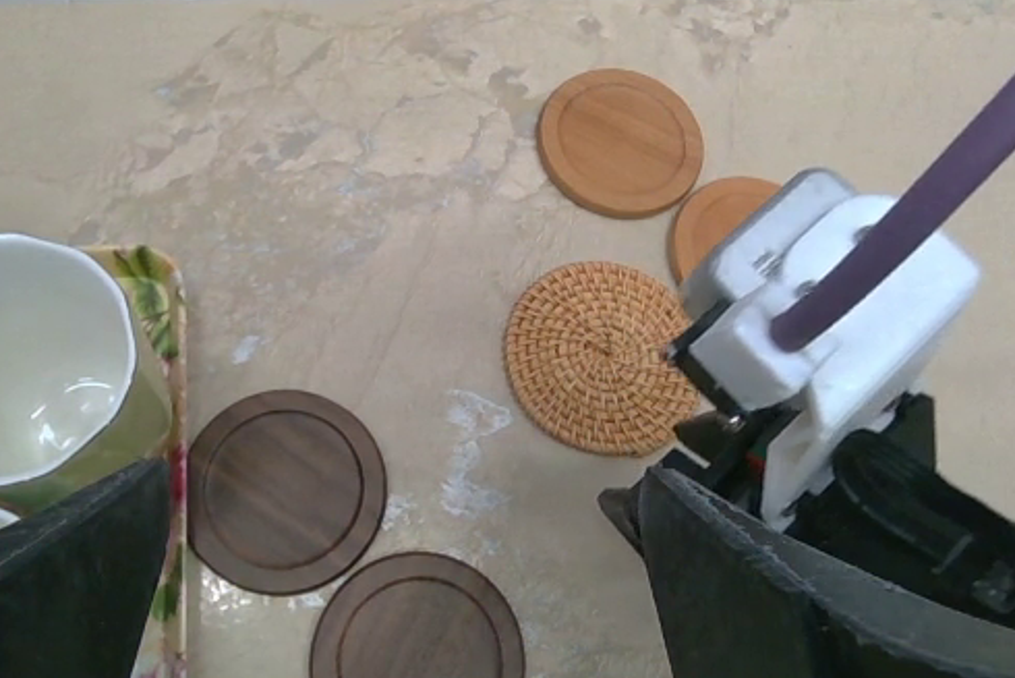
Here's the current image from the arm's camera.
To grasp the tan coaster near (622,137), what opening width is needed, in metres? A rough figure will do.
0.09 metres
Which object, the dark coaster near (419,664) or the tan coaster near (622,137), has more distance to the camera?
the tan coaster
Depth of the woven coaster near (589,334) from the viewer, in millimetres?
393 millimetres
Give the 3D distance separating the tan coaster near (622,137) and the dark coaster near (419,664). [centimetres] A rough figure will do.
28 centimetres
